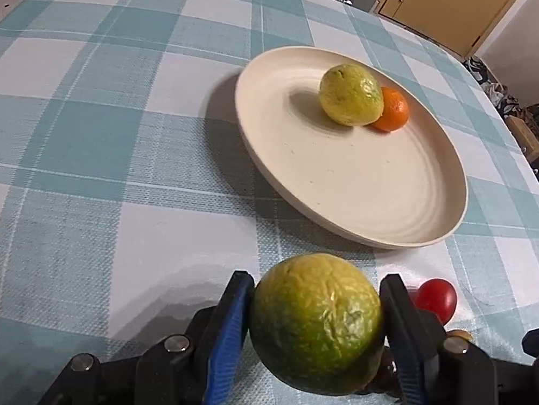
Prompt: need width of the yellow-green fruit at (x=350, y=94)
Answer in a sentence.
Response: Edge to edge, the yellow-green fruit at (x=350, y=94) spans 4.6 cm.

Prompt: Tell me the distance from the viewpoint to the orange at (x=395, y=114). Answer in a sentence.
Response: The orange at (x=395, y=114) lies at roughly 26.8 cm from the camera.

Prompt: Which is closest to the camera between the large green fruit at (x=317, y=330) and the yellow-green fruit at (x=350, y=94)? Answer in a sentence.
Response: Of the large green fruit at (x=317, y=330) and the yellow-green fruit at (x=350, y=94), the camera is closer to the large green fruit.

